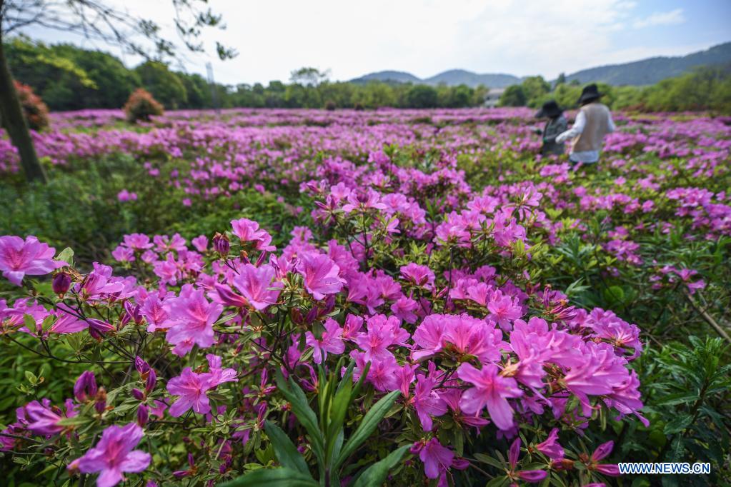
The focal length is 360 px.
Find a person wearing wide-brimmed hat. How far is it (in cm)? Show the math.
Pixel: (589, 128)
Endpoints: (580, 163), (596, 85)
Apparent span = √((596 − 580)² + (163 − 85)²) = 80 px
True span ≈ 90.0 cm
Distance = focal length × true span / apparent span = 360 × 90.0 / 80 = 405.0 cm
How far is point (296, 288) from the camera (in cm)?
206.9
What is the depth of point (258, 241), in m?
2.18
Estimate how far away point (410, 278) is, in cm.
224.8
